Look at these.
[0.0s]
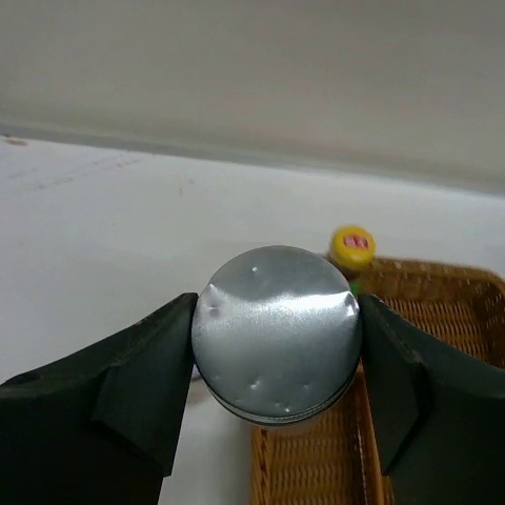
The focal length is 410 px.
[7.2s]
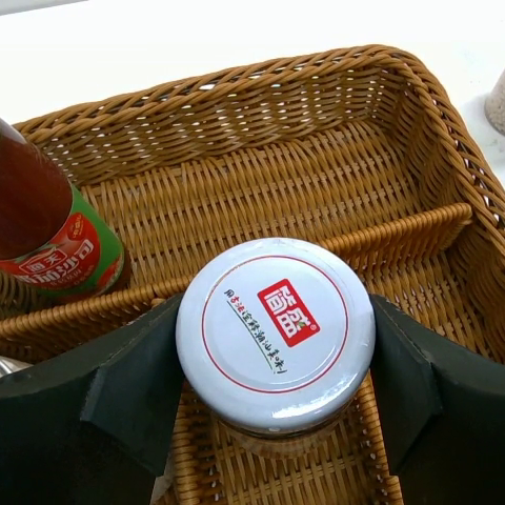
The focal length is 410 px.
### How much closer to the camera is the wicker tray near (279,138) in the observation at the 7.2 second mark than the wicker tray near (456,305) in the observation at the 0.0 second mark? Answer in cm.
21.2 cm

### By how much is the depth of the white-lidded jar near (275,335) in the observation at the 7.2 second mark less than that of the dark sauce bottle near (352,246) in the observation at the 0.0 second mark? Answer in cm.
17.9 cm

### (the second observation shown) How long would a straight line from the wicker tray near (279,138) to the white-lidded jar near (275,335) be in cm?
20.4 cm

